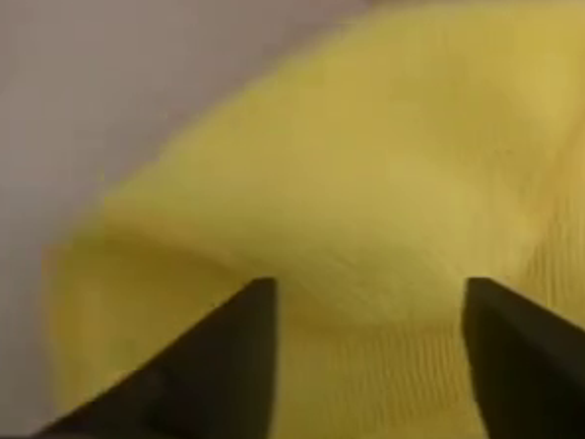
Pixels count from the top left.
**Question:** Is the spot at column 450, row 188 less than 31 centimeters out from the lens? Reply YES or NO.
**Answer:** YES

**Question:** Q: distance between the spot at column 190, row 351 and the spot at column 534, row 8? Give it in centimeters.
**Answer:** 11.1 centimeters

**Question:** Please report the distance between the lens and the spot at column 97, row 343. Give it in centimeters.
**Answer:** 11.8 centimeters

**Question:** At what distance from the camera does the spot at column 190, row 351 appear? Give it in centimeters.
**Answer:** 7.7 centimeters

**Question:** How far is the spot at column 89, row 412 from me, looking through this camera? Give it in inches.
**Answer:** 2.5 inches

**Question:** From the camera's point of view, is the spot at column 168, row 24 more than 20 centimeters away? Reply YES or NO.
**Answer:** NO

